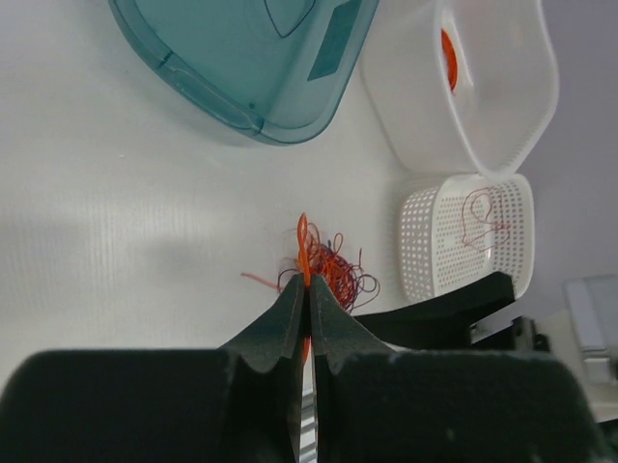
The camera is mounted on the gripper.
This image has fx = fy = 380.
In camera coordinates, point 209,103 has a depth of 344mm.
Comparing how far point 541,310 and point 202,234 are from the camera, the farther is point 541,310.
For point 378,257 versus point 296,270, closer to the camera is point 296,270.
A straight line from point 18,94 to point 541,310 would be 898mm long.
